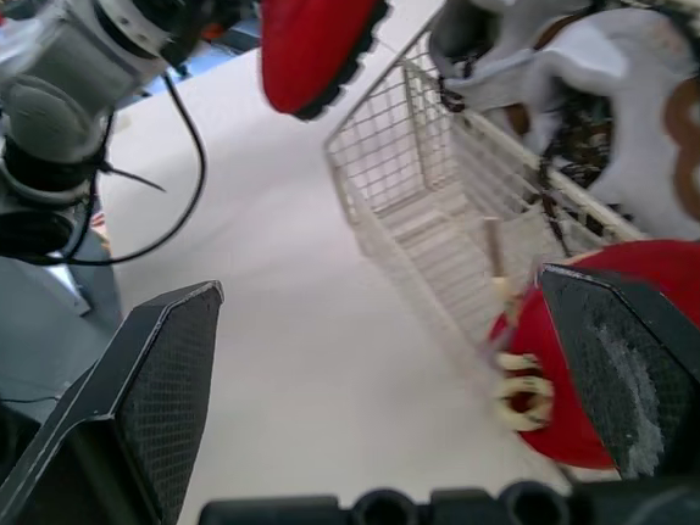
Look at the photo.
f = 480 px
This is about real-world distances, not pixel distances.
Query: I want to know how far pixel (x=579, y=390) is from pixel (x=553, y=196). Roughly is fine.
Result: Roughly 14 cm.
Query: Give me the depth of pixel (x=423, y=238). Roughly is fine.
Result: It's 39 cm away.
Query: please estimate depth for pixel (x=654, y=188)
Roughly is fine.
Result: Around 18 cm.
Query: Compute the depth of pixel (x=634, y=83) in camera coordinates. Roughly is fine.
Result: It's about 18 cm away.
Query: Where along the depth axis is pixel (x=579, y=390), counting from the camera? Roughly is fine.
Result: It's about 9 cm away.
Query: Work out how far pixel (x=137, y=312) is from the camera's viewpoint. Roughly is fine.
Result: 8 cm, roughly.
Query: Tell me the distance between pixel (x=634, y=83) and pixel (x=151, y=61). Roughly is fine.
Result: 27 cm or so.
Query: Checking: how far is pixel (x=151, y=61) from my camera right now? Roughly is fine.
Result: The depth is 30 cm.
